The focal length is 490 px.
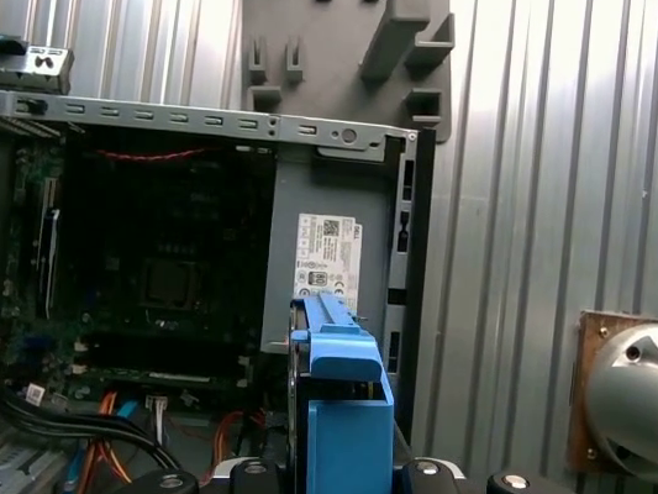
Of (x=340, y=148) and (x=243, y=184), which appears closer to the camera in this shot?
(x=340, y=148)

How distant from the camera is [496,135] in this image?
19.60 inches

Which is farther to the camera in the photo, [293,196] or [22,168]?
[22,168]

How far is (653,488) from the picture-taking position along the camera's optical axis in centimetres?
50.8

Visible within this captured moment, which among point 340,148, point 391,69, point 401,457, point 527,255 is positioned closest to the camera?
point 401,457

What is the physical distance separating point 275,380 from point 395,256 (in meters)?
0.20

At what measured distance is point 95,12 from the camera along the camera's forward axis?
0.47 m

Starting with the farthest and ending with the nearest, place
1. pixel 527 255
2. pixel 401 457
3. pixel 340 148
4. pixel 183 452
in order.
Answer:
pixel 527 255 → pixel 183 452 → pixel 340 148 → pixel 401 457

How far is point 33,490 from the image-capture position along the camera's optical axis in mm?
345

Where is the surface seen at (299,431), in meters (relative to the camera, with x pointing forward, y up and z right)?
(0.117, -0.044, -0.007)

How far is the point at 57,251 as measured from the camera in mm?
377

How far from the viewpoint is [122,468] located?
1.267 feet

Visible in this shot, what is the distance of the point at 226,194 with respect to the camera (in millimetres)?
455

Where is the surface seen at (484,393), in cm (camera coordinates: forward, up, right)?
(49.6, -14.6, 15.4)

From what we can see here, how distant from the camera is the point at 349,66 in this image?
1.568ft

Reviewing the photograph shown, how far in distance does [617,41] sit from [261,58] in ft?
1.21

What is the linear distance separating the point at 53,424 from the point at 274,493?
0.36 m

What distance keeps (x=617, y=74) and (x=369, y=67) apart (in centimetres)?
26.4

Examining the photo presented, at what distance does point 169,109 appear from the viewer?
302 mm

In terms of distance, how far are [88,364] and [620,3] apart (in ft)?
2.09

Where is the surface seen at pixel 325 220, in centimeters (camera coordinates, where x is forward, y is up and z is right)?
(32.5, 1.8, -0.3)

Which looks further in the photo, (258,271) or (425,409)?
(425,409)

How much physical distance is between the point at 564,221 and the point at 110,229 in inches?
17.60
